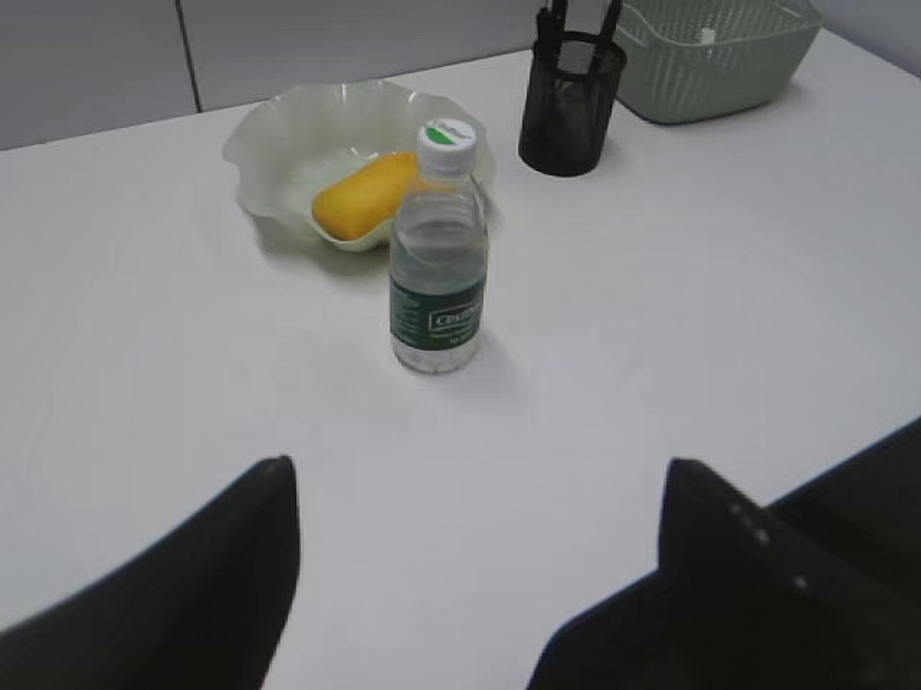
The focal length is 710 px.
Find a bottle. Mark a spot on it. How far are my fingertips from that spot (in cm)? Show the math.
Where the fingertips would meet: at (473, 505), depth ≈ 12.0 cm
Bottle: at (439, 247), depth ≈ 39.6 cm
Forward = object depth − fingertip depth = 39.6 − 12.0 = 27.6 cm
Right of the fingertips ≈ -1.4 cm
Down from the fingertips ≈ -7.2 cm
Straight-line distance = √(forward² + right² + down²) = √(27.6² + (-1.4)² + (-7.2)²) = 28.6 cm
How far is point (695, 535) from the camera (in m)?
0.10
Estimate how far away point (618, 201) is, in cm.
62.2
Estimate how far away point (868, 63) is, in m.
0.85
